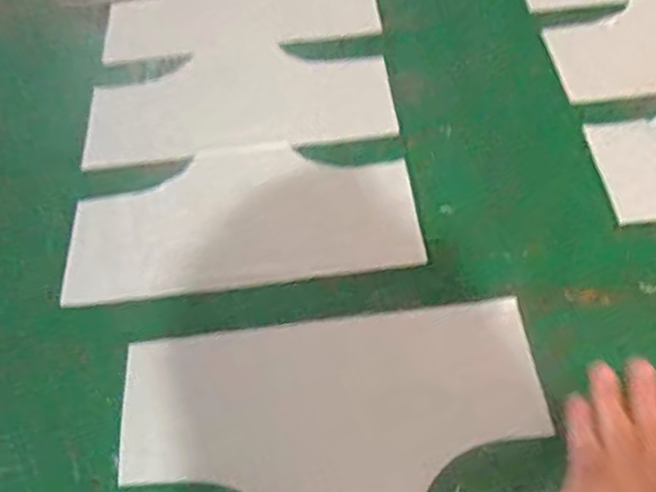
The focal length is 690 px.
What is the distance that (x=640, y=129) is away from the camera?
0.681 metres

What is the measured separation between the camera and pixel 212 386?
531mm

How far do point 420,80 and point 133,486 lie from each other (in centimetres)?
50.1

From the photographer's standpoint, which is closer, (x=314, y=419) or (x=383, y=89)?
(x=314, y=419)

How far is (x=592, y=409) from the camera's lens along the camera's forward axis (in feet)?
1.680

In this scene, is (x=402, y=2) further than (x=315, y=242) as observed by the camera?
Yes

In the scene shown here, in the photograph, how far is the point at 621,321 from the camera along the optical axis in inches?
22.27

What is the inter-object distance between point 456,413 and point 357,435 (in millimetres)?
79

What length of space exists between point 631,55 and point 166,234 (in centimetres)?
53.4

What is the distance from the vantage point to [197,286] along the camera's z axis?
62.7 centimetres

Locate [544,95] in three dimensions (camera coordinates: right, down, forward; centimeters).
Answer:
(22.9, -16.0, 73.2)

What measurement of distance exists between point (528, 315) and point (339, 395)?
0.170 meters

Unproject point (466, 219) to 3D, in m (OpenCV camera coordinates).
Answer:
(0.128, -0.025, 0.642)

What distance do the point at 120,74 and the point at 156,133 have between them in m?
0.123

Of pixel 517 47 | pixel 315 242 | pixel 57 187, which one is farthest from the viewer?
pixel 517 47

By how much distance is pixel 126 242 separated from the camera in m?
0.655

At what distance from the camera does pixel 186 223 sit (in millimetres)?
662

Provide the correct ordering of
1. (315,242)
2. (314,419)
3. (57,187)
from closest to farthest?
(314,419), (315,242), (57,187)

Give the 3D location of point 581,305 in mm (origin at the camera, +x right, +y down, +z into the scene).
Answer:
(211, 50, 577)

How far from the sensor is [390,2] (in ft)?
2.773

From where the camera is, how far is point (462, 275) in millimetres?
602

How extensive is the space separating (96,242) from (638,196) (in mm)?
511

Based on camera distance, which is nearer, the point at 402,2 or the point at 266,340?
the point at 266,340
